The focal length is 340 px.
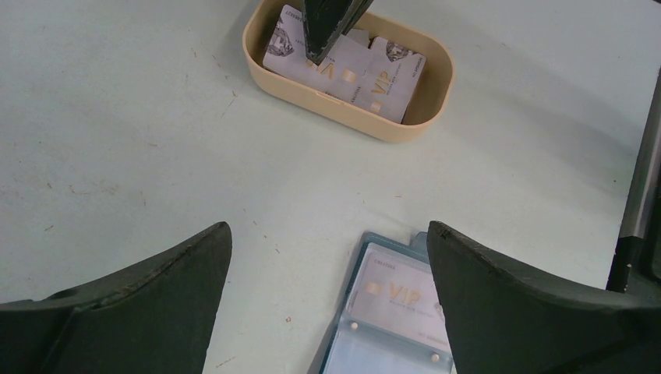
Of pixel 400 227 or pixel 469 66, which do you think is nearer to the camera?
pixel 400 227

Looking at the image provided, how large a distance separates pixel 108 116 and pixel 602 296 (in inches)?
14.36

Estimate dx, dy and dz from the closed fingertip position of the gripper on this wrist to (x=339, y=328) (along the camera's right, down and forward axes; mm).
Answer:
(7, 95, 118)

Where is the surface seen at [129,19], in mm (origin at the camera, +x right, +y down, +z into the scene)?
(-205, -171, 335)

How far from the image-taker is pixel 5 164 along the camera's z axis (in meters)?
0.287

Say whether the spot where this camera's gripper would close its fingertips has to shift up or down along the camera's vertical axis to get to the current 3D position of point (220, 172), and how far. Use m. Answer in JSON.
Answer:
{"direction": "up", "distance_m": 0.032}

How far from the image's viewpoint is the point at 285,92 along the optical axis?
302 mm

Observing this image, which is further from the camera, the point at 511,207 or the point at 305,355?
the point at 511,207

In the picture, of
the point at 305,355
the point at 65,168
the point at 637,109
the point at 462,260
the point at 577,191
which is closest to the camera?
the point at 462,260

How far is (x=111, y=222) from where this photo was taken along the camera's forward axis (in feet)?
0.925

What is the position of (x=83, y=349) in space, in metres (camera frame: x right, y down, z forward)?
(-0.045, 0.030, 0.061)

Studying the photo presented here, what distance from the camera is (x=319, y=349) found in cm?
27.0

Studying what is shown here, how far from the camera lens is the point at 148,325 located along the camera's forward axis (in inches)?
3.20

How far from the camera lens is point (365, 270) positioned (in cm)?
27.7

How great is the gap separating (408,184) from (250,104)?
0.169 meters

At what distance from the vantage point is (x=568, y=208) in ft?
1.065

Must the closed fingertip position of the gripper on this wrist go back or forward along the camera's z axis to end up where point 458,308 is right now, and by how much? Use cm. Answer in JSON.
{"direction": "back", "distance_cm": 3.7}

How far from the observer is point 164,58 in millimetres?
327

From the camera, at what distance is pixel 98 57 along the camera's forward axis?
32.1cm

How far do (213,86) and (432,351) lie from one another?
30.7cm

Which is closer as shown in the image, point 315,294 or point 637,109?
point 315,294

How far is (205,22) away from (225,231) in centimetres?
29.0

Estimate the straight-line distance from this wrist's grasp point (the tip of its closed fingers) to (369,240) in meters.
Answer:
0.151

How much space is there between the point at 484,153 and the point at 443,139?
0.043 metres

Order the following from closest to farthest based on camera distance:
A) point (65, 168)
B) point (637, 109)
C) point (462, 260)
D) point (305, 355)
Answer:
point (462, 260) < point (305, 355) < point (65, 168) < point (637, 109)

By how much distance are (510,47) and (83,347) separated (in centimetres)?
43.6

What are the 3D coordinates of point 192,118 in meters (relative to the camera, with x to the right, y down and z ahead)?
(-0.131, -0.066, 0.313)
